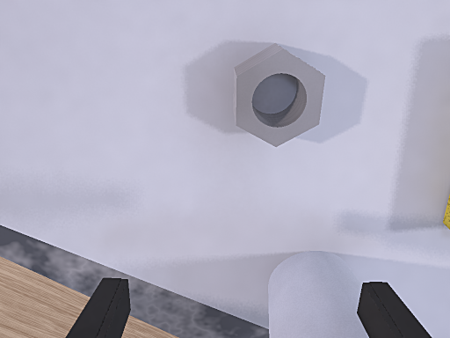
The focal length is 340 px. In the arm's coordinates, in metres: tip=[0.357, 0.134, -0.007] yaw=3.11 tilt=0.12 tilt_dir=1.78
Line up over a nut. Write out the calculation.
Nut: pixel (294, 113)
Spot straight below the gripper: (231, 180)
Offset right in the picture ~ 0.028 m
Offset up in the picture ~ 0.044 m
Picture right, in the arm's axes = (cos(yaw), sin(yaw)) = (cos(3.11), sin(3.11)) = (-1.000, 0.032)
Picture up, in the arm's axes = (-sin(yaw), cos(yaw)) = (-0.032, -1.000)
Move = offset right * picture right + offset up * picture up = 0.028 * (-1.000, 0.032) + 0.044 * (-0.032, -1.000) = (-0.029, -0.043) m
Target = tip + move = (0.357, 0.134) + (-0.029, -0.043) = (0.328, 0.091) m
Distance to move = sqrt((-0.029)**2 + (-0.043)**2) = 0.052 m
Lined up before the move (within 0.02 m)? 0.052 >= 0.02, so no
